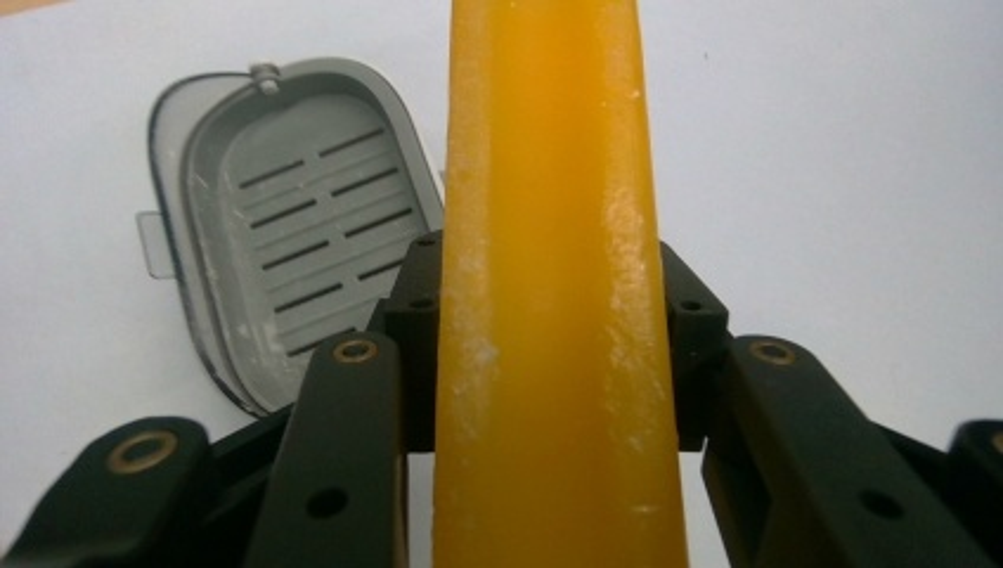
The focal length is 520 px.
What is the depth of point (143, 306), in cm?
19.5
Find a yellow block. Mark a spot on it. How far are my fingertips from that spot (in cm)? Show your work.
Where the fingertips would meet: at (524, 262), depth ≈ 10.8 cm
Yellow block: at (559, 495), depth ≈ 6.9 cm
Forward = object depth - fingertip depth = 6.9 - 10.8 = -3.9 cm
Right of the fingertips ≈ 0.3 cm
Down from the fingertips ≈ 3.3 cm
Distance = √(forward² + right² + down²) = √((-3.9)² + 0.3² + 3.3²) = 5.1 cm
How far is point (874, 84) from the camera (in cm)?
29.4
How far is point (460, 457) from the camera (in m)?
0.07
